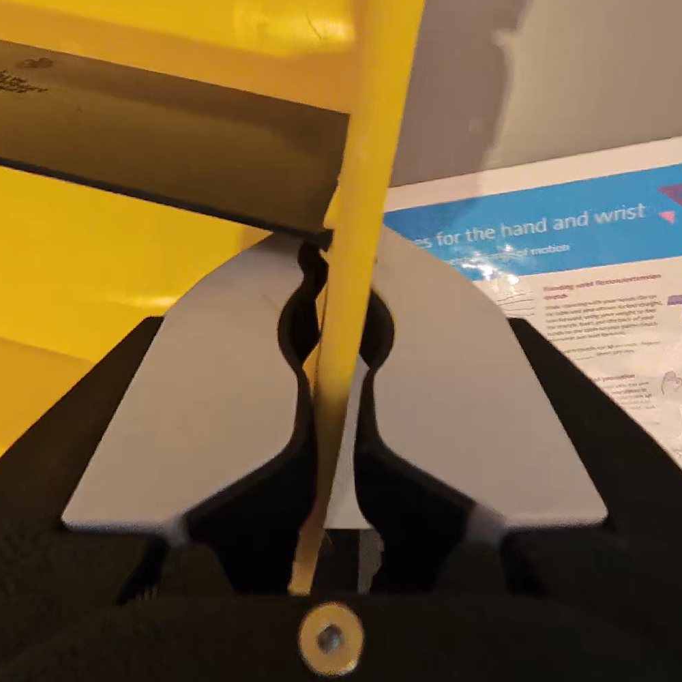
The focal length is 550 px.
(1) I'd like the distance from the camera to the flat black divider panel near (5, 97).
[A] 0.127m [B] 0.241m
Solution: [A]
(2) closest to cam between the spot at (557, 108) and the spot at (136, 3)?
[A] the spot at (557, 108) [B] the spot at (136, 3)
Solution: [B]
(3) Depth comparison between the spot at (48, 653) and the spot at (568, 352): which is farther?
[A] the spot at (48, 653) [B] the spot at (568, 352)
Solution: [B]
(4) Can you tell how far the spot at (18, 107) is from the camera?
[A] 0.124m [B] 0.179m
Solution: [A]
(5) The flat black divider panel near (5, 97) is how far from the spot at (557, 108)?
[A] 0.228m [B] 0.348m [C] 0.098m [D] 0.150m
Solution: [A]
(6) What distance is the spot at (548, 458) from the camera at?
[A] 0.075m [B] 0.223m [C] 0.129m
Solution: [A]
